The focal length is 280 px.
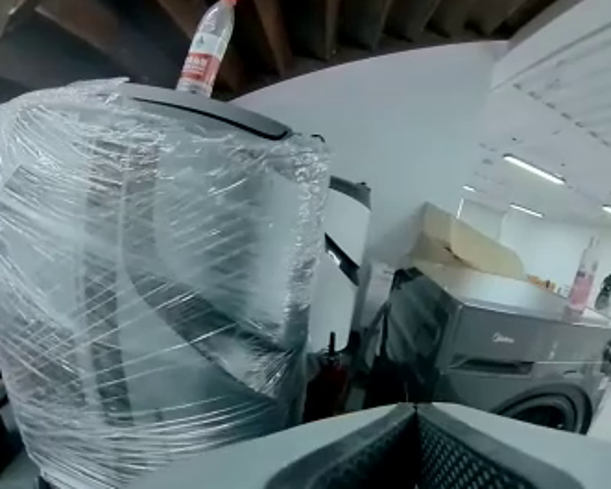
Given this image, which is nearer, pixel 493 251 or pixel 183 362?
pixel 183 362

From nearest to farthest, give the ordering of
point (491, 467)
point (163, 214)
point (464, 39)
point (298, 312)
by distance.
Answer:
1. point (491, 467)
2. point (163, 214)
3. point (298, 312)
4. point (464, 39)

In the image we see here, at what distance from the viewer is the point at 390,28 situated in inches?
56.82

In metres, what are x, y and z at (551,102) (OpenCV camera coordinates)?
(2.289, -1.545, 1.920)

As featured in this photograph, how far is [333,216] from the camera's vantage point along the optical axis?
4.124ft

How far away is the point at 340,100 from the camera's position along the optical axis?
5.408ft

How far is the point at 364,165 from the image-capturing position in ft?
5.628

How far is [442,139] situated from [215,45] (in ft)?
5.350

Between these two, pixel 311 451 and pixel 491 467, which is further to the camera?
pixel 311 451

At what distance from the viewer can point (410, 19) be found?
1282mm

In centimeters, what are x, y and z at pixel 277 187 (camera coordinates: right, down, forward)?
(-4.3, -8.6, 44.0)

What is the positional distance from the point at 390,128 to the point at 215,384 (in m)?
1.694

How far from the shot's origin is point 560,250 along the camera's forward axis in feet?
14.991

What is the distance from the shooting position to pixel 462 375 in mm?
422

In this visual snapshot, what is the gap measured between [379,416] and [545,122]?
3.376 meters

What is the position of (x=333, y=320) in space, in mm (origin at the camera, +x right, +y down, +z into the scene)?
(120, 357, 1311)

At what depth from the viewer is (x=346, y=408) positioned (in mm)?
1035

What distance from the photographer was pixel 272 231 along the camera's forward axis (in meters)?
0.454

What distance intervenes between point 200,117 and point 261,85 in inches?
56.95

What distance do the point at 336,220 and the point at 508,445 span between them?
4.008 feet

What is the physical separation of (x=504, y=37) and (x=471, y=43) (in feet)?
0.890

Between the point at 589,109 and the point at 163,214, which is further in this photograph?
the point at 589,109

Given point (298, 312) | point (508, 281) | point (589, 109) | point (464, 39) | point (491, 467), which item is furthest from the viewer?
point (589, 109)
